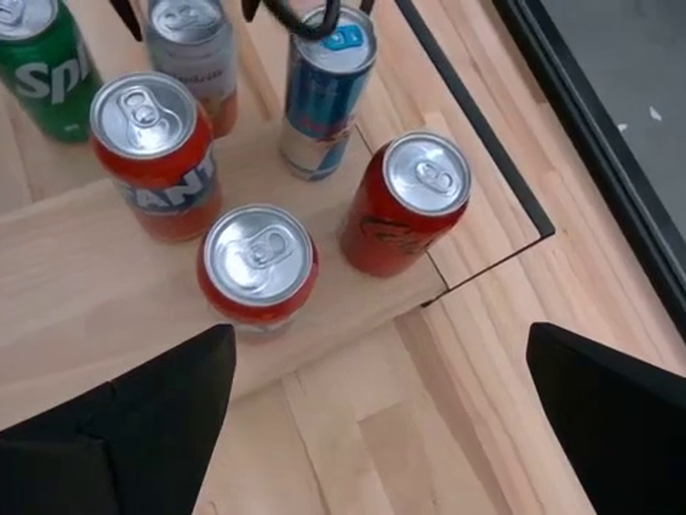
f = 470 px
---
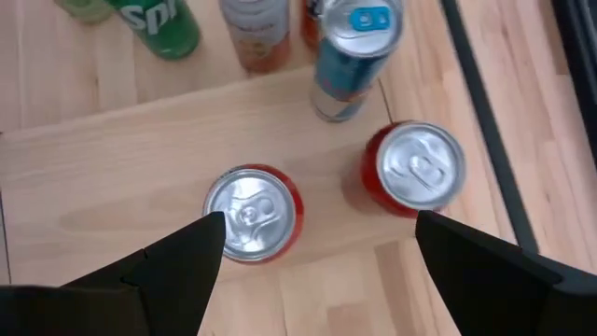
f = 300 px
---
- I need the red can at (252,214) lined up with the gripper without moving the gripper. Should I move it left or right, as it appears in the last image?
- right
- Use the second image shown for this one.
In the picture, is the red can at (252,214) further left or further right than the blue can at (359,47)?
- left
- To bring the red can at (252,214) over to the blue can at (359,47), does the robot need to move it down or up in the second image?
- up
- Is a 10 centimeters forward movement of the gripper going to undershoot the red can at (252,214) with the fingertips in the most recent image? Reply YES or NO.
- NO
